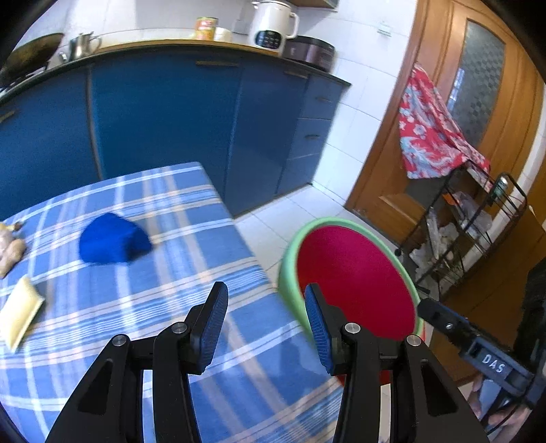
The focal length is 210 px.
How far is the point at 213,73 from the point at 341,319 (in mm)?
673

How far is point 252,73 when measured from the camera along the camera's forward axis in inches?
22.27

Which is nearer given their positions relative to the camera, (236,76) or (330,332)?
(330,332)

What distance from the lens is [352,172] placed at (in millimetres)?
1235

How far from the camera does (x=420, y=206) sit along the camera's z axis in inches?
39.19

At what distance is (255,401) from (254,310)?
8.7 centimetres

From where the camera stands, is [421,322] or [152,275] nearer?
[152,275]

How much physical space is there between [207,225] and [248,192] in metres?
0.784

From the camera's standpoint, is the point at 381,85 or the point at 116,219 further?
the point at 381,85

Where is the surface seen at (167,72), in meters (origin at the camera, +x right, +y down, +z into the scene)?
(-0.262, -0.417, 0.379)

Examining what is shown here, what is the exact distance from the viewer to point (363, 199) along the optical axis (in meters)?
1.260

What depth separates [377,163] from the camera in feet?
3.541

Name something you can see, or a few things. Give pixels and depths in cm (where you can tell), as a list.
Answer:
- white kettle (273, 24)
- wok (30, 55)
- can (206, 27)
- red patterned cloth (433, 133): 72.0 cm
- checked tablecloth (163, 306): 17.1 cm
- yellow packet (20, 313)

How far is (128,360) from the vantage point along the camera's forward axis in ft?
0.175

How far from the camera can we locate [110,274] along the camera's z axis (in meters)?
0.175

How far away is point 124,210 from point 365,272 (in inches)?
16.93

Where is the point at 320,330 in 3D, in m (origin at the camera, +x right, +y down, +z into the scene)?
(0.023, 0.043, 0.083)

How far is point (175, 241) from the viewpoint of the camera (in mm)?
225
